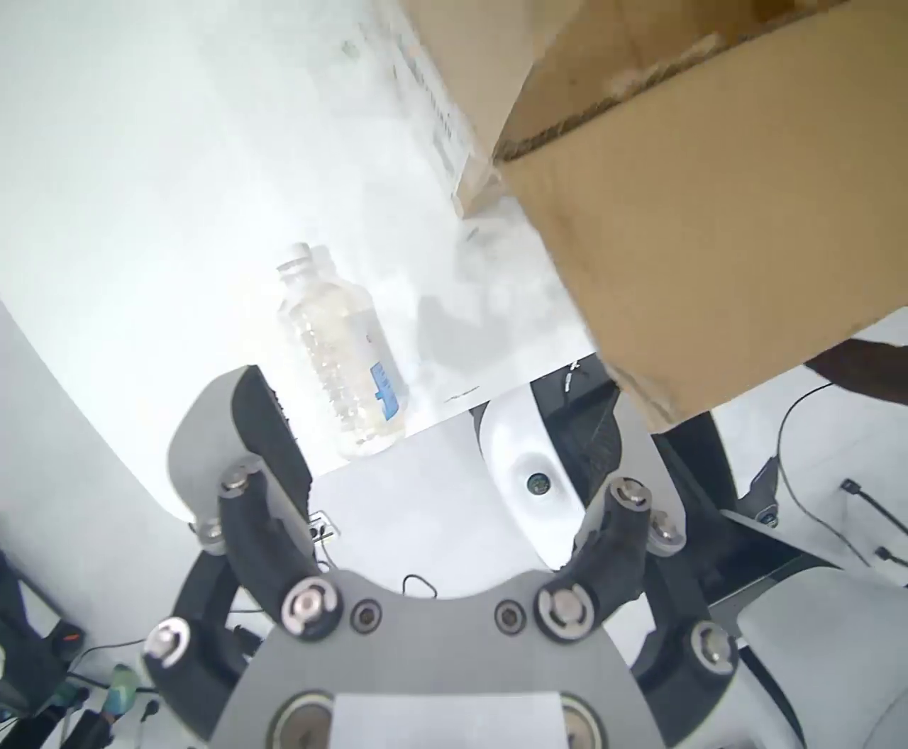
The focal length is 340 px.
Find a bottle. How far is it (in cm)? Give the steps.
Position in the image: (329, 313)
Endpoints: (298, 243), (386, 446)
Apparent size = √((386 - 298)² + (446 - 243)²) = 221 px
Physical size ≈ 19.5 cm
Depth = focal length × physical size / apparent size = 340 × 19.5 / 221 = 30.0 cm
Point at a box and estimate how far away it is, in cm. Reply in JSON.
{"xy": [707, 164], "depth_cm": 12.1}
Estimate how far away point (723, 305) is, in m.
0.13
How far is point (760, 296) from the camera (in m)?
0.13
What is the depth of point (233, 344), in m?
0.31
